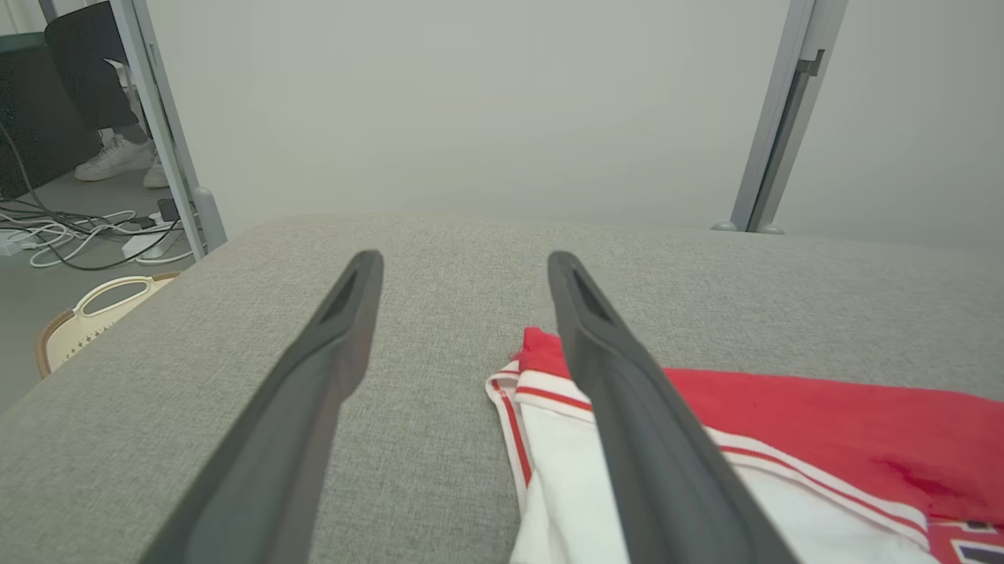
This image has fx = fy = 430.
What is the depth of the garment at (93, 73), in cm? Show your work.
Actual size ~ 40.0 cm
Edges: (74, 11), (110, 127)
Apparent size = sqrt((110 - 74)**2 + (127 - 11)**2) = 121 px
Depth = focal length * actual size / apparent size = 430 * 40.0 / 121 = 142.1 cm
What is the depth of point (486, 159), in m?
0.732
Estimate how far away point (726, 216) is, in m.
0.697
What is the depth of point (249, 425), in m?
0.062
